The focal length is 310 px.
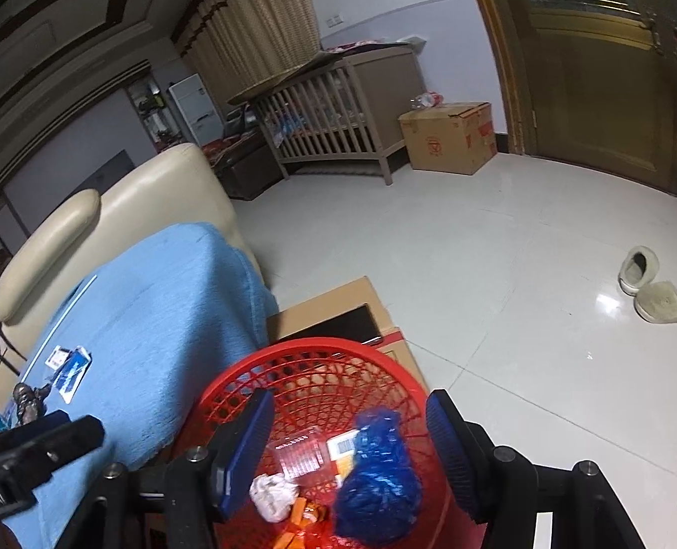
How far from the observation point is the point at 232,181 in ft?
8.35

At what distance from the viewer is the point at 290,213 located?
202.6 centimetres

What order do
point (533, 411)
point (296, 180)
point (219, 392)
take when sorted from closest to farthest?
point (219, 392), point (533, 411), point (296, 180)

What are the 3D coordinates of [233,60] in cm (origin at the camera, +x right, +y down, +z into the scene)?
(-124.2, -258.7, 284.9)

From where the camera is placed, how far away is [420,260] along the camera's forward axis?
1.19 metres

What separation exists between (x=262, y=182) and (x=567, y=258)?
2.42m

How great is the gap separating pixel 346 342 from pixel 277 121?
7.790ft

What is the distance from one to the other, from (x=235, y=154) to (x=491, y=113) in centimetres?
202.2

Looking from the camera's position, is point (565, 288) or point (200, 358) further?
point (565, 288)

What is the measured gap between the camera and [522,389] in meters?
0.65

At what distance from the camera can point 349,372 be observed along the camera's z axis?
26.3 cm

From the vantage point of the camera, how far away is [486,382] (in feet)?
2.34

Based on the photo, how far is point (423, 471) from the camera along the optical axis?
0.19 m

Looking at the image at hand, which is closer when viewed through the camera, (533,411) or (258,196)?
(533,411)

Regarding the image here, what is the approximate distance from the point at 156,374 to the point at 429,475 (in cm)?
24.7

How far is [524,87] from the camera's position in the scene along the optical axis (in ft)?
4.36

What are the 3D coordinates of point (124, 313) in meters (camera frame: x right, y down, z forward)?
(-0.322, 0.049, 0.379)

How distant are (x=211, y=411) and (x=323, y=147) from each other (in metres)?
2.08

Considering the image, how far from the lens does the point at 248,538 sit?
0.20 meters

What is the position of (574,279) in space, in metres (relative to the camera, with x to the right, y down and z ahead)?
(0.809, -0.008, 0.833)

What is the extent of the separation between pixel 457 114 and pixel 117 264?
1.68 m

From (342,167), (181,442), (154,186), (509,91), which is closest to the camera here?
(181,442)
